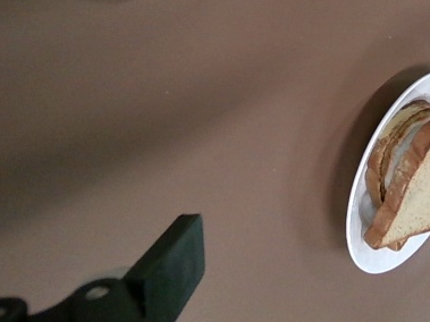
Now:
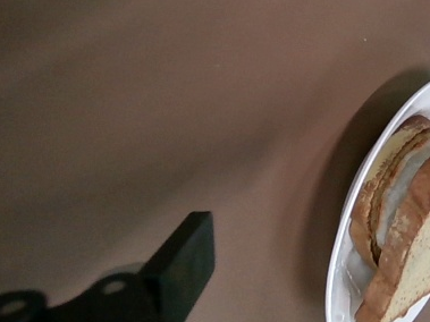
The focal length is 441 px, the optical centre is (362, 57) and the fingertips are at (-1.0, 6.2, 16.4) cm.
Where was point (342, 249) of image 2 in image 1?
[359, 189]
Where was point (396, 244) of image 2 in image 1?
[399, 180]
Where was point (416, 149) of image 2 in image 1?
[419, 121]
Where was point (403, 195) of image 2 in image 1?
[406, 149]
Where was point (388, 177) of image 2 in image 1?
[397, 137]
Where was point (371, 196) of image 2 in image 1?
[384, 149]
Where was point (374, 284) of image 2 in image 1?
[380, 211]
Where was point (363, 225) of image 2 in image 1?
[376, 170]
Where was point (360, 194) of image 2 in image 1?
[376, 147]
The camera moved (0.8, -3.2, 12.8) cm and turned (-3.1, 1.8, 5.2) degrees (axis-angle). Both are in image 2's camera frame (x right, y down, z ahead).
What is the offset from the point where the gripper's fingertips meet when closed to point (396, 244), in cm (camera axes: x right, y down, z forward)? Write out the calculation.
Same point in image 1: (399, 180)
Lens distortion: small
Without the rotation = (399, 180) rotated by (3.1, -1.8, -5.2) degrees = (394, 151)
Shift in y = 151 - 244 = -93 px
Pixels from centre = 151 - 57 = 94 px
Depth = (focal length * move down - pixels from centre * move ahead) / shift = (441 * (-3.2) - 94 * 12.8) / (-93) = (-1411.2 - 1203.2) / (-93) = -2614.4 / (-93) = 28.1 cm
Right of the camera = (x - centre x) * depth / focal length = (396 - 362) * 28.1 / 441 = 2.2 cm
Down from the camera = (y - centre y) * depth / focal length = (244 - 57) * 28.1 / 441 = 11.9 cm
From the fingertips = (right, down, depth) - fingertips = (2.2, 11.9, 28.1) - (-1.0, 6.2, 16.4) = (3.2, 5.7, 11.7) cm
Between the fingers? no
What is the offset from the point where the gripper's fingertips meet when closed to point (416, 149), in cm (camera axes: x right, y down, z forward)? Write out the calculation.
Same point in image 1: (419, 121)
Lens distortion: small
Without the rotation = (419, 121) rotated by (3.1, -1.8, -5.2) degrees = (409, 92)
Shift in y = 92 - 149 = -57 px
Pixels from centre = 92 - 57 = 35 px
Depth = (focal length * move down - pixels from centre * move ahead) / shift = (441 * (-3.2) - 35 * 12.8) / (-57) = (-1411.2 - 448) / (-57) = -1859.2 / (-57) = 32.6 cm
Right of the camera = (x - centre x) * depth / focal length = (416 - 362) * 32.6 / 441 = 4.0 cm
Down from the camera = (y - centre y) * depth / focal length = (149 - 57) * 32.6 / 441 = 6.8 cm
From the fingertips = (right, down, depth) - fingertips = (4.0, 6.8, 32.6) - (-1.0, 6.2, 16.4) = (5.0, 0.6, 16.2) cm
Between the fingers? no
